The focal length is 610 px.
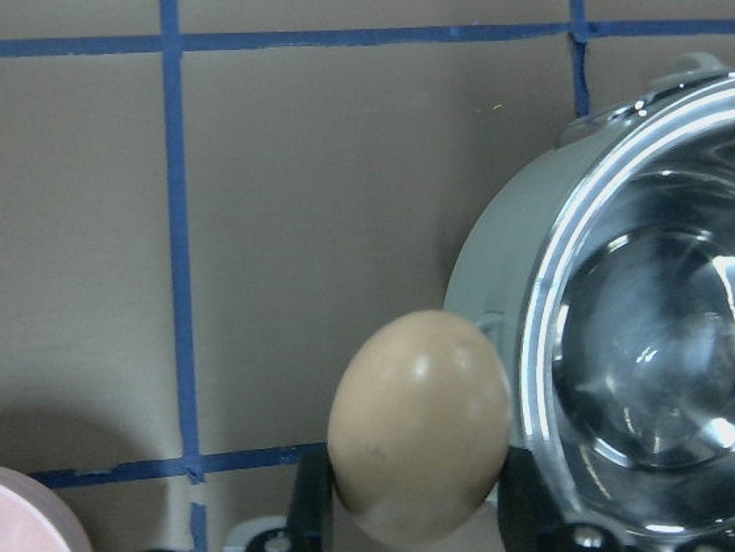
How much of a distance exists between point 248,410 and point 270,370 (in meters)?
0.025

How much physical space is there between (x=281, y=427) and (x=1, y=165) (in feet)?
0.696

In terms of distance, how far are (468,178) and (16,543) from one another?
318mm

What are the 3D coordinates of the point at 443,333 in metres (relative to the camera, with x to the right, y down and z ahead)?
(0.018, 0.014, 0.143)

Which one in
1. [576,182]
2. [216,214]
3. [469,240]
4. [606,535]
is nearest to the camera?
[606,535]

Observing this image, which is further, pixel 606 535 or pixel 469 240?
pixel 469 240

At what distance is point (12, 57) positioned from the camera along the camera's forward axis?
33.7 cm

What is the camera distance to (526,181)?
0.295m

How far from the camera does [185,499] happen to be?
1.116 feet

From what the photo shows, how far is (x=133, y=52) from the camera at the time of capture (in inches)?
13.57

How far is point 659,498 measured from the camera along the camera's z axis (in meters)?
0.318

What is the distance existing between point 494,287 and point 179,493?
0.212 m

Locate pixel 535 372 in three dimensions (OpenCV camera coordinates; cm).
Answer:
(6.3, 3.6, 23.0)

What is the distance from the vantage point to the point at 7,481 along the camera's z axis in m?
0.276

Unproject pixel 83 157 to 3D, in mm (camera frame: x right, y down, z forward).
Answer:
(-158, -66, 340)

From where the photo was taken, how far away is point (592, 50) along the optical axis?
1.229ft

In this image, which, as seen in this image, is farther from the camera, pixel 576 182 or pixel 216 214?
pixel 216 214

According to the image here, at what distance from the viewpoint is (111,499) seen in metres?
0.335

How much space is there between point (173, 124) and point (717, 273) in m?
0.316

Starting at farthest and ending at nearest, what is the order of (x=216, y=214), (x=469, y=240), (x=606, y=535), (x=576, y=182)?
1. (x=216, y=214)
2. (x=469, y=240)
3. (x=576, y=182)
4. (x=606, y=535)

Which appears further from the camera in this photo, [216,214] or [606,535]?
[216,214]

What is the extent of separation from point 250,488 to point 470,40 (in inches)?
11.48

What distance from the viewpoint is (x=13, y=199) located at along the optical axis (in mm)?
335
